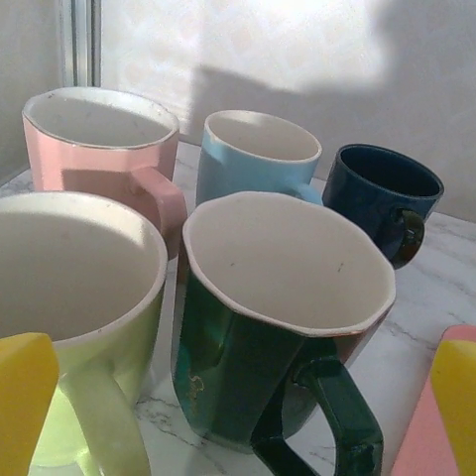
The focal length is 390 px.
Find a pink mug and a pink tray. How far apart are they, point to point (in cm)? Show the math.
Pink mug: at (117, 128), depth ≈ 25.1 cm
Pink tray: at (425, 455), depth ≈ 21.2 cm
Offset across the image ≈ 26.4 cm
Depth offset = 25.1 - 21.2 = 3.9 cm
Total distance = √(offset across the image² + depth offset²) = √(26.4² + 3.9²) = 26.7 cm
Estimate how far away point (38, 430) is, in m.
0.089
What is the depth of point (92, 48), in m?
0.460
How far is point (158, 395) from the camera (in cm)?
21.1
